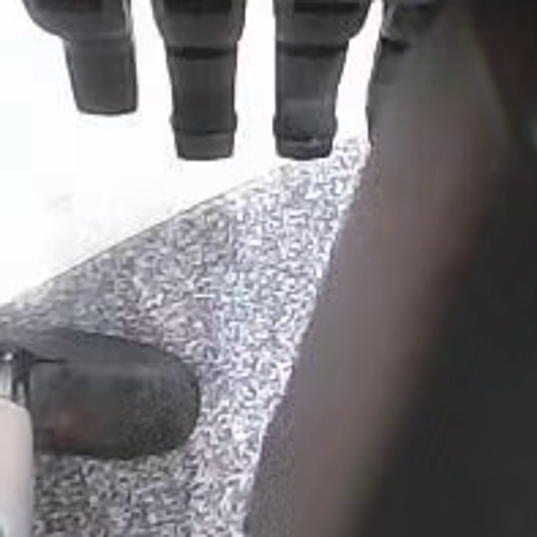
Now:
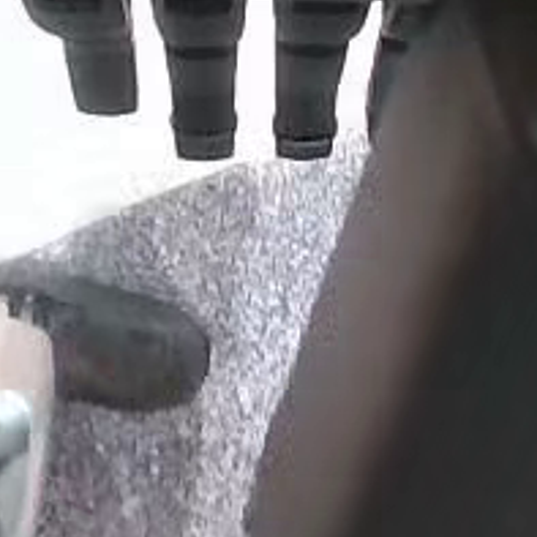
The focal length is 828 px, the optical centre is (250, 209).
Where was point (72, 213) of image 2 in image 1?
[51, 260]
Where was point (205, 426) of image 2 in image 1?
[201, 469]
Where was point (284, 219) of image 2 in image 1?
[267, 249]
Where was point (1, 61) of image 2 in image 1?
out of view
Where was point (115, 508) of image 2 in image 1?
out of view
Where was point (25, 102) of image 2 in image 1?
out of view
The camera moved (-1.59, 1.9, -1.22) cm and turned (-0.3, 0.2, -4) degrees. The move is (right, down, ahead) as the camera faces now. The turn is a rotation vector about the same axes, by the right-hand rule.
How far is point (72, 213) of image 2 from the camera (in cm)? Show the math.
In image 1: (51, 260)
Lens distortion: small
Without the rotation = (51, 260) rotated by (0.3, -0.2, 4) degrees = (45, 242)
Shift in y = 242 − 213 = 29 px
Pixels from centre = 242 − 209 = 33 px
Depth = (focal length × move down − pixels from centre × move ahead) / shift = (828 × 1.9 − 33 × (-1.22)) / 29 = (1573.2 − (-40.26)) / 29 = 1613.46 / 29 = 55.6 cm
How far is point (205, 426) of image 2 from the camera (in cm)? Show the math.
In image 1: (201, 469)
Lens distortion: small
Without the rotation = (201, 469) rotated by (0.3, -0.2, 4) degrees = (180, 460)
Shift in y = 460 − 426 = 34 px
Pixels from centre = 460 − 209 = 251 px
Depth = (focal length × move down − pixels from centre × move ahead) / shift = (828 × 1.9 − 251 × (-1.22)) / 34 = (1573.2 − (-306.22)) / 34 = 1879.42 / 34 = 55.3 cm
